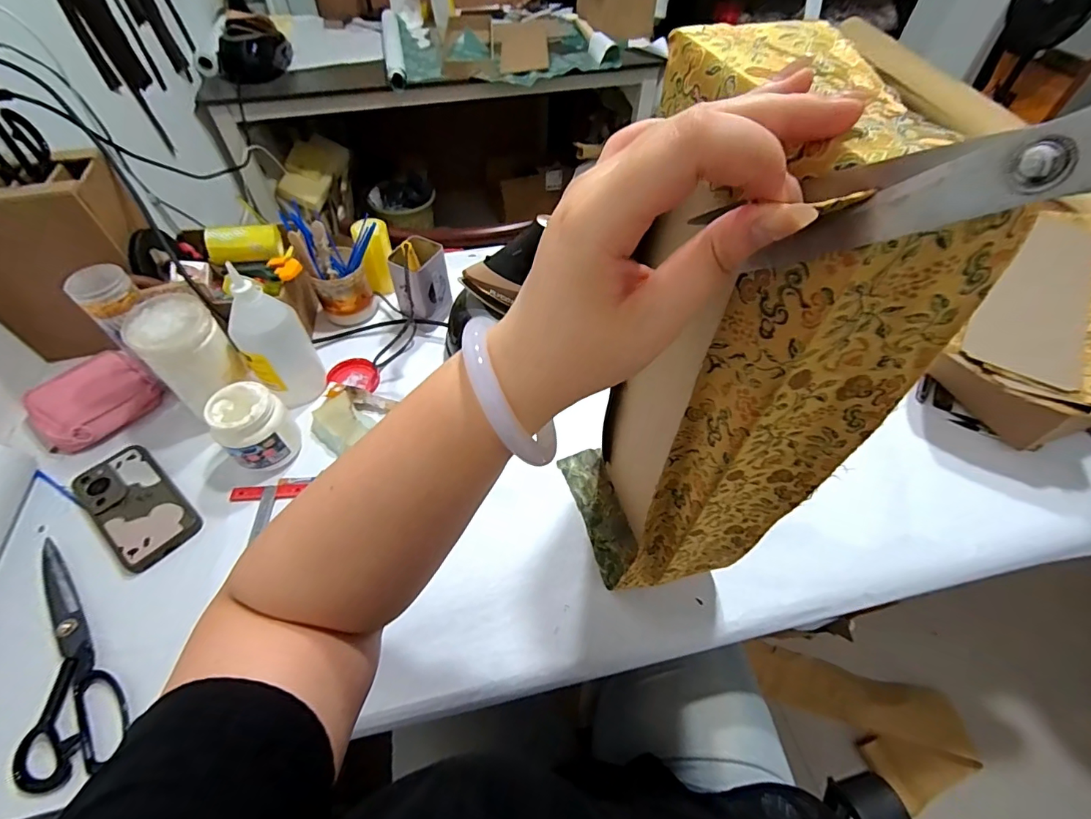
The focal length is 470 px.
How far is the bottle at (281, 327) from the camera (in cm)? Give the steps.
Opposite edges: (227, 263), (314, 400)
Actual span parallel to the image plane ≈ 20.5 cm
Span in pixels = √((314 − 227)² + (400 − 263)²) = 162 px
Distance = focal length × actual span ÷ span in pixels = 470 × 20.5 ÷ 162 = 59.5 cm
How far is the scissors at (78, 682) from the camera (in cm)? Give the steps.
Opposite edges: (57, 547), (23, 792)
Actual span parallel to the image plane ≈ 24.0 cm
Span in pixels = √((57 − 23)² + (792 − 547)²) = 247 px
Distance = focal length × actual span ÷ span in pixels = 470 × 24.0 ÷ 247 = 45.7 cm
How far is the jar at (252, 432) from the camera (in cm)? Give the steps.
Opposite edges: (219, 390), (288, 464)
Actual span parallel to the image plane ≈ 12.3 cm
Span in pixels = √((288 − 219)² + (464 − 390)²) = 101 px
Distance = focal length × actual span ÷ span in pixels = 470 × 12.3 ÷ 101 = 57.2 cm
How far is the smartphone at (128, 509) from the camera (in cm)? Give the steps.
Opposite edges: (102, 461), (168, 555)
Actual span parallel to the image plane ≈ 13.5 cm
Span in pixels = √((168 − 102)² + (555 − 461)²) = 115 px
Distance = focal length × actual span ÷ span in pixels = 470 × 13.5 ÷ 115 = 55.2 cm
